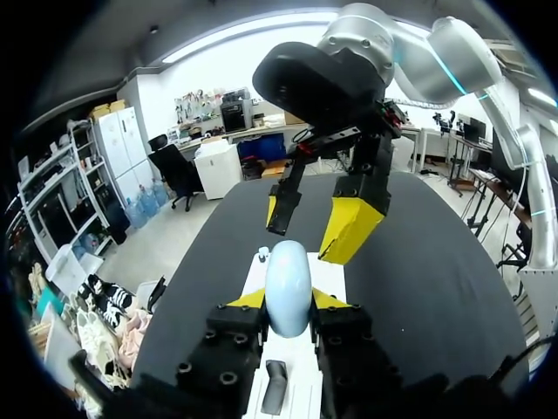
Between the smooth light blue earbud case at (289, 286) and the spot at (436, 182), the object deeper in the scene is the spot at (436, 182).
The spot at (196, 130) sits 268.6 centimetres from the camera.
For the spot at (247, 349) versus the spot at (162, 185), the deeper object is the spot at (162, 185).
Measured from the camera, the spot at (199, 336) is 21.3 centimetres away.
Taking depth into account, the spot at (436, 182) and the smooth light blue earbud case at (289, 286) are 299.4 centimetres apart.
